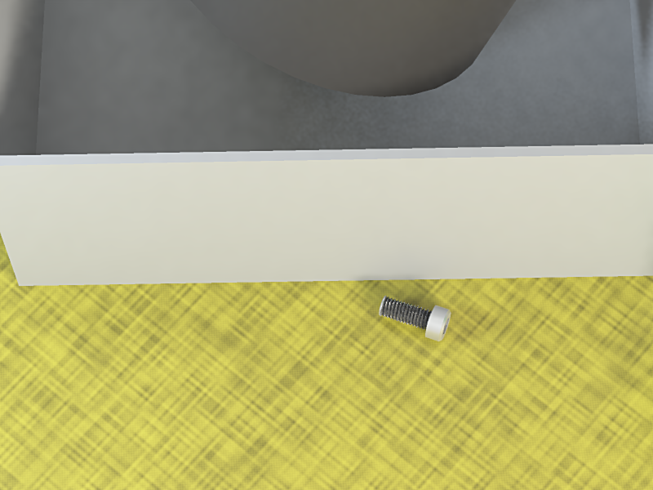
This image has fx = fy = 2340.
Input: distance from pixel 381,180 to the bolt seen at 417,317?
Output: roughly 9 centimetres
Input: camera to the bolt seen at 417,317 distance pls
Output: roughly 108 centimetres
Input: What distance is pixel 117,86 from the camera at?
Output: roughly 115 centimetres
